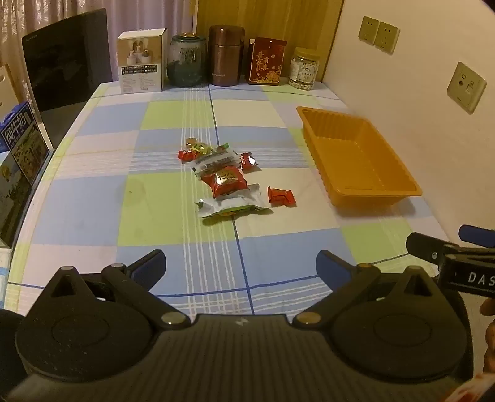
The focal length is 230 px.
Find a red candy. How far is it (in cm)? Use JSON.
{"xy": [227, 180], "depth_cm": 33.4}
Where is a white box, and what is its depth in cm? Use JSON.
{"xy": [141, 50], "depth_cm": 50.1}
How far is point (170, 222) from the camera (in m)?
0.332
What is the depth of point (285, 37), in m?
0.660
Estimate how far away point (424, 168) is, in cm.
42.9
